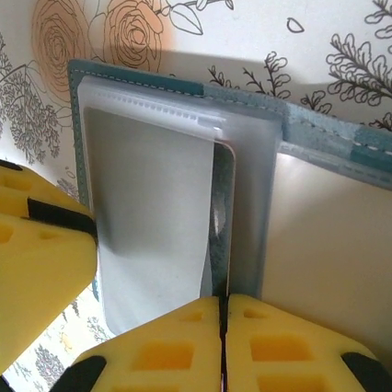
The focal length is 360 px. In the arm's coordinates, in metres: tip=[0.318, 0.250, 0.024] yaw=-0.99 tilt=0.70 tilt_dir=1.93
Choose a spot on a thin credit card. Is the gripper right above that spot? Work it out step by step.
Thin credit card: at (222, 212)
Spot straight below the gripper: (243, 295)
Gap right in the picture ≈ -0.005 m
Gap up in the picture ≈ 0.025 m
Picture right, in the arm's axes = (cos(yaw), sin(yaw)) = (cos(-0.99), sin(-0.99)) = (0.549, -0.836)
Picture up, in the arm's axes = (-sin(yaw), cos(yaw)) = (0.836, 0.549)
Move = gap right × picture right + gap up × picture up = -0.005 × (0.549, -0.836) + 0.025 × (0.836, 0.549) = (0.018, 0.018) m
New position = tip + move = (0.318, 0.250) + (0.018, 0.018) = (0.336, 0.268) m
Distance to move = √(0.018² + 0.018²) = 0.025 m
Lined up (within 0.02 m)? 0.025 ≥ 0.02, so no
